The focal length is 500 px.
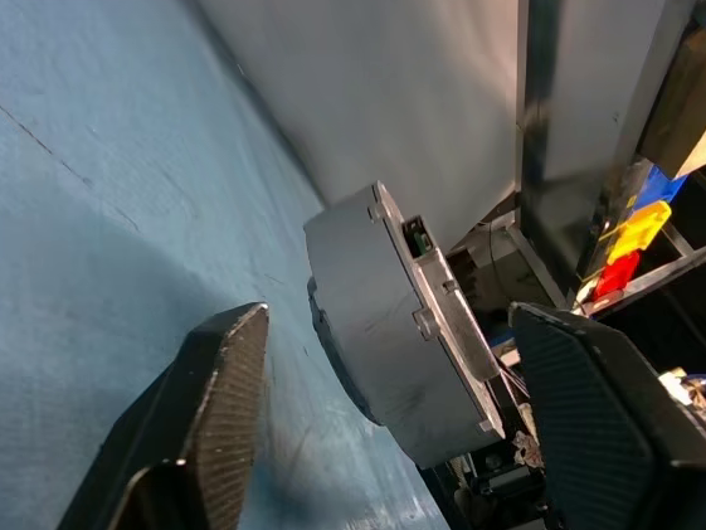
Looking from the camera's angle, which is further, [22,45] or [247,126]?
[247,126]

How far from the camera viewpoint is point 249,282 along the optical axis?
259 mm

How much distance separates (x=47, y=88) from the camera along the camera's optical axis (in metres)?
0.158

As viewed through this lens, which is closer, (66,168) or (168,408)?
(168,408)

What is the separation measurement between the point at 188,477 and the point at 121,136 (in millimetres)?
171

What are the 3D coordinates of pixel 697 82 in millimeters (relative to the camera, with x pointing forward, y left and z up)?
(511, -357, 189)

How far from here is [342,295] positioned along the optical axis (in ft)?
0.414

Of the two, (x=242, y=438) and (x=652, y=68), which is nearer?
(x=242, y=438)

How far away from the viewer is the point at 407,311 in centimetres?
11.9

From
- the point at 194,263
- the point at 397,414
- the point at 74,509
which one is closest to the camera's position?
the point at 74,509

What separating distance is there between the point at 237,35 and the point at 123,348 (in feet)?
1.939

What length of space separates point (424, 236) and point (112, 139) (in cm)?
12.7

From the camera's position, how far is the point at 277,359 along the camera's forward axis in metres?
0.241

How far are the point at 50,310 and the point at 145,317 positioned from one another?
0.120 feet

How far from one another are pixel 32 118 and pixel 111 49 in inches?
4.51

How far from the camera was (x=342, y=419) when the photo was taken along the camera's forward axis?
0.309 m

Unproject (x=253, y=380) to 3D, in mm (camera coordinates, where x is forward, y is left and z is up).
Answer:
(108, 22, -26)

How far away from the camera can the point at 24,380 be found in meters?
0.093

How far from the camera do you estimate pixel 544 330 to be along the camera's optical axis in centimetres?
9.1

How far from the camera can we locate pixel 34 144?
13.6cm

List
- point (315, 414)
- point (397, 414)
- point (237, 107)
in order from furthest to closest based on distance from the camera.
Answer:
1. point (237, 107)
2. point (315, 414)
3. point (397, 414)

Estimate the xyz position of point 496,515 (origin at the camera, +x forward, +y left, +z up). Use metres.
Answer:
(0.185, -0.055, -0.096)

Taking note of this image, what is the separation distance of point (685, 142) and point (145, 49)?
1.948 feet
